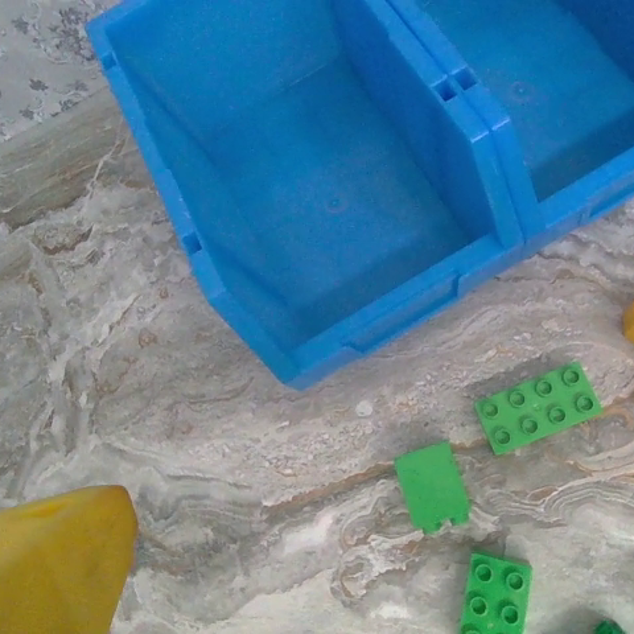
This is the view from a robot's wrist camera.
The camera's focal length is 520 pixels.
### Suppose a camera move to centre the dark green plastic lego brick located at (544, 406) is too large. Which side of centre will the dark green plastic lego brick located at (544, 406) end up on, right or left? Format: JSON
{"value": "left"}

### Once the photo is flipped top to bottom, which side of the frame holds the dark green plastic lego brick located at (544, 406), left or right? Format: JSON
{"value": "right"}

